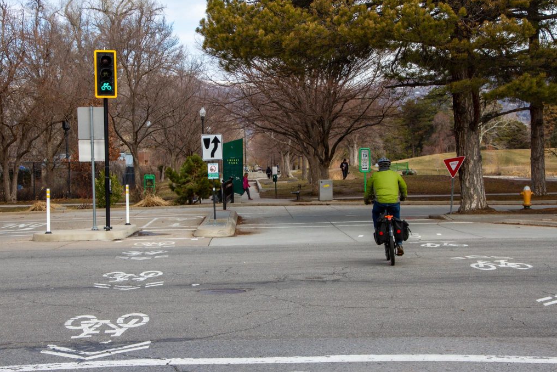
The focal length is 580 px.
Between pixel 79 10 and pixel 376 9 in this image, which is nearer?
pixel 376 9

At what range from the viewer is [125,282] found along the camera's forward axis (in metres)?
9.37

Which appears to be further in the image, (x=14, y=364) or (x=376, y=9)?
(x=376, y=9)

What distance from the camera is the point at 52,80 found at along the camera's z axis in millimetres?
34510

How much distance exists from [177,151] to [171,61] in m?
21.9

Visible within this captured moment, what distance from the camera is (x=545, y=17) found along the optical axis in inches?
824

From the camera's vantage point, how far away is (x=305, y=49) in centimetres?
1864

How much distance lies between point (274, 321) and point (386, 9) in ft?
42.4

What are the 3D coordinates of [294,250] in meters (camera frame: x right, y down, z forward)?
(0.37, 1.46, 13.06)

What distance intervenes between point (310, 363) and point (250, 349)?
2.44ft

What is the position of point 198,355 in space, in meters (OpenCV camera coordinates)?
(-0.77, 1.64, 5.60)

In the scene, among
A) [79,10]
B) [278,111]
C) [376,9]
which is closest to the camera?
[376,9]

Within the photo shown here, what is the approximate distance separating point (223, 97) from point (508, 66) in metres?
21.5

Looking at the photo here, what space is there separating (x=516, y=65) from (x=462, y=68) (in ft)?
5.68

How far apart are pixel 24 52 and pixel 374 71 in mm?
19330

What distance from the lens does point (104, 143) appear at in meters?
16.3

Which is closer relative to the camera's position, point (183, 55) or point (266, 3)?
point (266, 3)

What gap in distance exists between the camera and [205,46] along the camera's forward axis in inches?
837

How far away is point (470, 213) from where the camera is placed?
2160cm

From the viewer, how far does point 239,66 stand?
22.3 meters

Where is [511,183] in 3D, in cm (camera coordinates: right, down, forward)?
(1660, -18, 4111)

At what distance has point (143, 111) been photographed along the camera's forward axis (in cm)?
3754

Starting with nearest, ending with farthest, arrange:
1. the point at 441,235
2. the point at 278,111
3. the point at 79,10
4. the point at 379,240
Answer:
1. the point at 379,240
2. the point at 441,235
3. the point at 278,111
4. the point at 79,10
